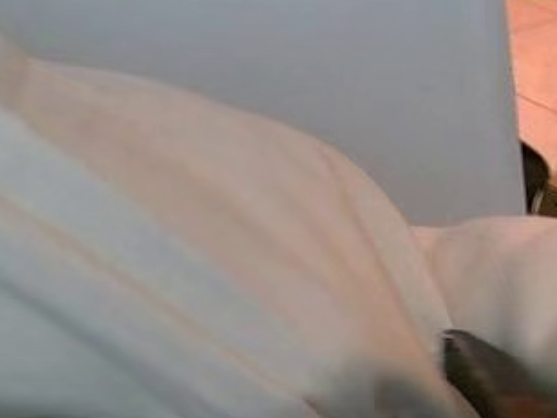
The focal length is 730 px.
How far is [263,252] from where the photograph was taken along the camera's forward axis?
8.1 centimetres

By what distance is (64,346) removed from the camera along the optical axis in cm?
8.2

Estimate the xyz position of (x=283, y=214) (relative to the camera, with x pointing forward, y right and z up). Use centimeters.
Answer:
(9.0, 0.1, -0.1)

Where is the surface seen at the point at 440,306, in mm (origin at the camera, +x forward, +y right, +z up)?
(102, 23, -14)

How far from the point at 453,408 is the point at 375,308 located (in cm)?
1.4

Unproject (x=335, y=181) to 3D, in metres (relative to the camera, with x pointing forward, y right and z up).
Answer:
(0.115, 0.009, 0.004)

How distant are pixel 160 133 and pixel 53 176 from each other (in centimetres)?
2.0

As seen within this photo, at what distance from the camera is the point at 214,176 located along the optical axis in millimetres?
91

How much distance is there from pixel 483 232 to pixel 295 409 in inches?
2.48

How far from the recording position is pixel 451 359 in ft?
0.281

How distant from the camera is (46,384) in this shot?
0.082 meters

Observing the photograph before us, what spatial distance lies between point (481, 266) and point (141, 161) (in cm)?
5.5

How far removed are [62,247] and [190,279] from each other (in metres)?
0.014

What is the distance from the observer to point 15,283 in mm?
82

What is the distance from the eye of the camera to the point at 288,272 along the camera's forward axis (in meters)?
0.080

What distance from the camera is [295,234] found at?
3.42 inches

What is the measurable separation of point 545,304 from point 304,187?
1.43 inches

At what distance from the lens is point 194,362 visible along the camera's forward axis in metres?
0.076
